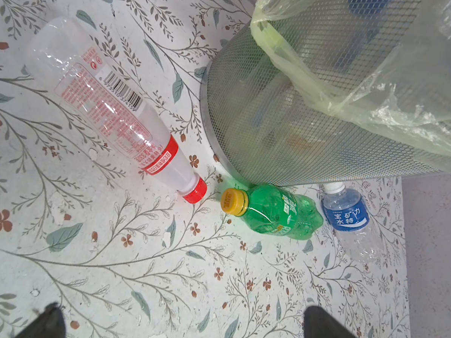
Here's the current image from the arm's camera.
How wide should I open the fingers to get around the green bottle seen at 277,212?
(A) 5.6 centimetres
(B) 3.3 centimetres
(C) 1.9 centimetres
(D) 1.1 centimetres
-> A
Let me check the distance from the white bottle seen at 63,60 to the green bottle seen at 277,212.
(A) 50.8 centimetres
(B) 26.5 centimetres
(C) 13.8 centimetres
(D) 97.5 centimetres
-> B
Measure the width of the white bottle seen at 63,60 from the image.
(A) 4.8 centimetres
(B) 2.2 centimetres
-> A
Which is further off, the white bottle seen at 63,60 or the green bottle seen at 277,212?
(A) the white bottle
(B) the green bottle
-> B
